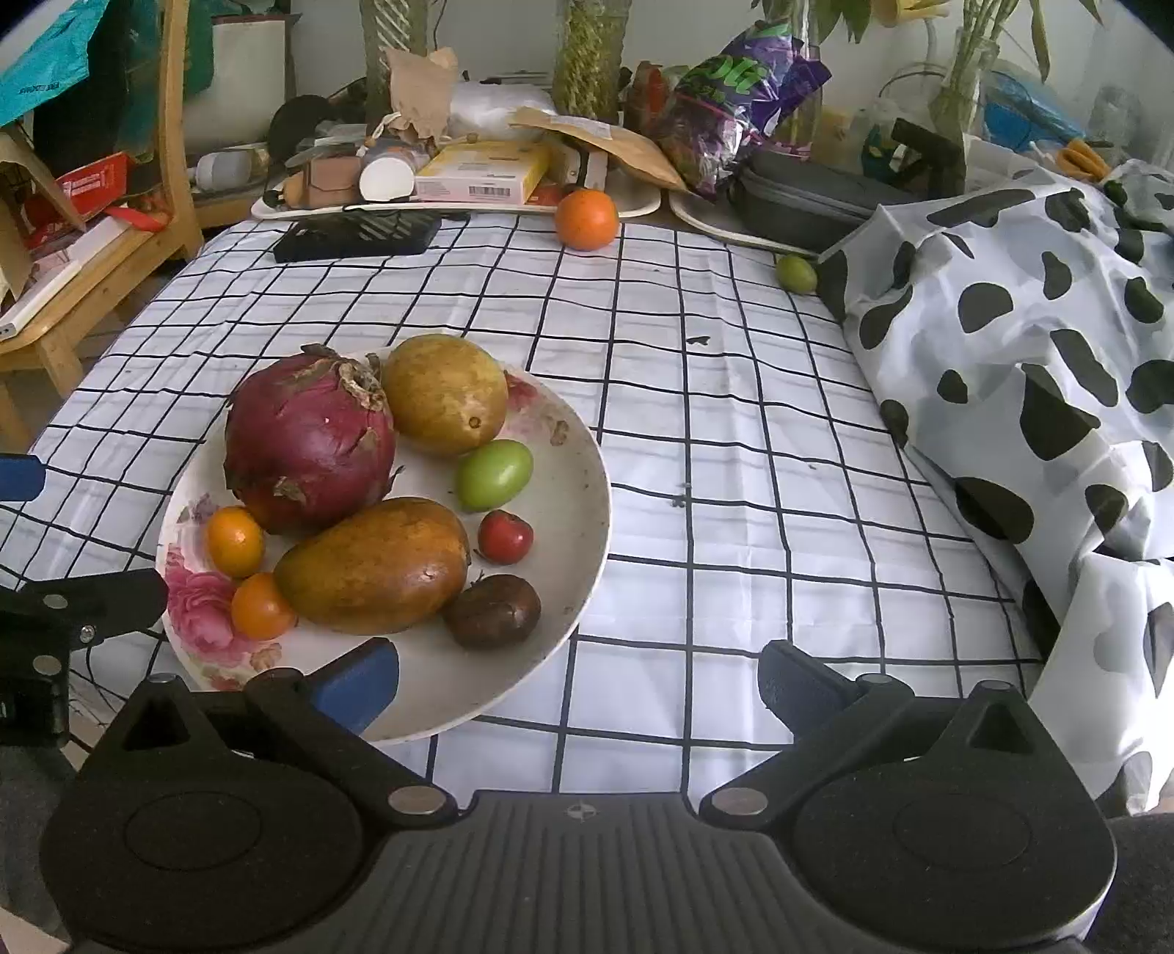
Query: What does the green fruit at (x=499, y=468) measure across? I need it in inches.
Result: I'd put it at 1.0 inches.
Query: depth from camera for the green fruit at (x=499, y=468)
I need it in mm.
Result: Maybe 232 millimeters.
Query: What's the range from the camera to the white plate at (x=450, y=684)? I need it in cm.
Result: Depth: 18.7 centimeters.
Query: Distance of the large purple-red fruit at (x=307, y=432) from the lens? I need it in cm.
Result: Estimated at 18.4 centimeters.
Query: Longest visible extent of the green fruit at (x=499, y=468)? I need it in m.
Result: I'd guess 0.036 meters.
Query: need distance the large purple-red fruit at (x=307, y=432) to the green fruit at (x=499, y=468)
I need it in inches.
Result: I get 3.2 inches.
